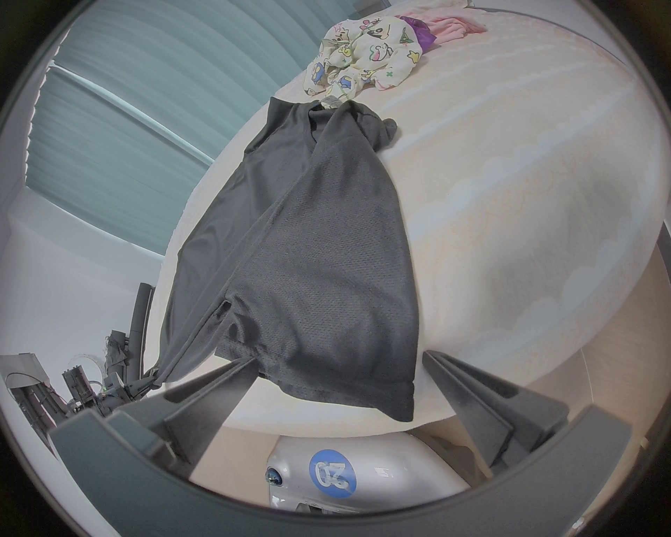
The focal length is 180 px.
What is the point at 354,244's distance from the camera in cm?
11.0

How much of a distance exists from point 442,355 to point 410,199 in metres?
0.092

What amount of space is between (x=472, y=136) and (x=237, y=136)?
1.184m

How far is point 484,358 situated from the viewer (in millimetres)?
64

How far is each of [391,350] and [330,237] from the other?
3.06 inches

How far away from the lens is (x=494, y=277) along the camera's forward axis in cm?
7.0

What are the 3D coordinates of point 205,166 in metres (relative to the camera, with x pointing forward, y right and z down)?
(1.277, -1.165, -0.921)

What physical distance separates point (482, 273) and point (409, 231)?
46 millimetres

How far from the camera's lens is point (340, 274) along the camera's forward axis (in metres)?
0.109

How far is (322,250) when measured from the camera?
0.390 feet

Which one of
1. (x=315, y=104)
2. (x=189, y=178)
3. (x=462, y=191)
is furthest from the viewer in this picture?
(x=189, y=178)

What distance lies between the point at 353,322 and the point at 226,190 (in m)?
0.401

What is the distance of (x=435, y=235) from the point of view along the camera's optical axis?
0.091 meters

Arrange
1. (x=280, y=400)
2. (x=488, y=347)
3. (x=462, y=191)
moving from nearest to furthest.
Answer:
(x=488, y=347)
(x=462, y=191)
(x=280, y=400)

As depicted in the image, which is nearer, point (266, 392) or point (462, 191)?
point (462, 191)

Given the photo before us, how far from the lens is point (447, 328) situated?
0.251ft

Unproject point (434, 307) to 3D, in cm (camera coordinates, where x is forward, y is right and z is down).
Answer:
(8.2, 4.9, 1.9)

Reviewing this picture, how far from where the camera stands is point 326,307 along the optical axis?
0.106 meters

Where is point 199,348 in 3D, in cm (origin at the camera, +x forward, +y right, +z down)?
(19.0, -17.7, 10.4)

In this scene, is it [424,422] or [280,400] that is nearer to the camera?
[424,422]

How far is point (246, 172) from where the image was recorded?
0.964ft

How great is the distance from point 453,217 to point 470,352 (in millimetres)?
71

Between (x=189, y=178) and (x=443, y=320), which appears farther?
(x=189, y=178)
